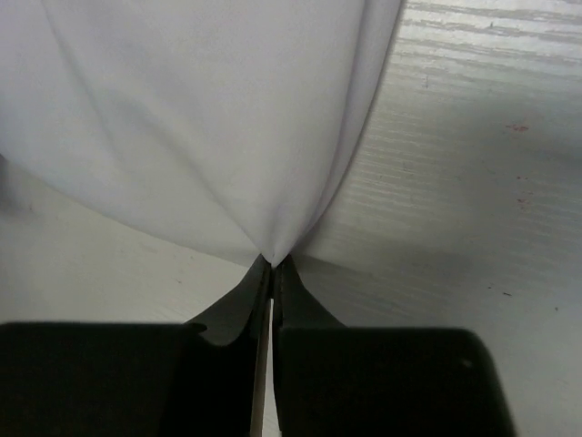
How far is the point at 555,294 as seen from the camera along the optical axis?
107 mm

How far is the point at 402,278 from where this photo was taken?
0.417ft

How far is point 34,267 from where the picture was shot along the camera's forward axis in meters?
0.24

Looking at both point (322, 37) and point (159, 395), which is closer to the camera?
point (159, 395)

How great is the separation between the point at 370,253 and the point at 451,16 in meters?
0.08

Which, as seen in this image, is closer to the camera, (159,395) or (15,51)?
(159,395)

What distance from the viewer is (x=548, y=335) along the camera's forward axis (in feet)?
0.36

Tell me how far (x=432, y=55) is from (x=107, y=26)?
0.14 m

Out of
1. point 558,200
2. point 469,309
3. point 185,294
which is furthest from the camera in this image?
point 185,294

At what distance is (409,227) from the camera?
0.12 m

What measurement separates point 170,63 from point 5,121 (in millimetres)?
129

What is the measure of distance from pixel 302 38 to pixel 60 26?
12.4 centimetres

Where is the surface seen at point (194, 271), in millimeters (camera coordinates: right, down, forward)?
(-47, 23, 173)

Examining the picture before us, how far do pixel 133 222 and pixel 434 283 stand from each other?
14.5 centimetres

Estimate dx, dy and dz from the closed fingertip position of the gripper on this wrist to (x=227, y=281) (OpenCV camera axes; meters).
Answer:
(-0.023, 0.010, 0.016)

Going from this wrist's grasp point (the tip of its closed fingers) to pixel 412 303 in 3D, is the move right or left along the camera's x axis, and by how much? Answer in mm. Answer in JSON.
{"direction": "right", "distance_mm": 50}

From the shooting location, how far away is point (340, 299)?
0.14 meters

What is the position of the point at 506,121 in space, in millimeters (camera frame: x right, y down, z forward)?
(61, -29, 100)

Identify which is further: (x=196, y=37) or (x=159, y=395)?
(x=196, y=37)

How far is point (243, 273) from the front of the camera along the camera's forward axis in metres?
0.16

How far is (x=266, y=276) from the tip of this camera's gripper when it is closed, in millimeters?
32

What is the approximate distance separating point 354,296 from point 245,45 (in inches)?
3.99

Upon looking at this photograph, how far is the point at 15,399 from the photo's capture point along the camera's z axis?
0.097 ft

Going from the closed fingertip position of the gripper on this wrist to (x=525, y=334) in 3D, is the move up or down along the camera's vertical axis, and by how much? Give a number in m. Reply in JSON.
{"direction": "down", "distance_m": 0.019}

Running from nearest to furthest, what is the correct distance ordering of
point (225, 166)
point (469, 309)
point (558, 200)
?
point (558, 200), point (469, 309), point (225, 166)

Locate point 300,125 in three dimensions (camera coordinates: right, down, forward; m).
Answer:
(0.003, -0.035, 0.127)

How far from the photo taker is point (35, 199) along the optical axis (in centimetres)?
21.7
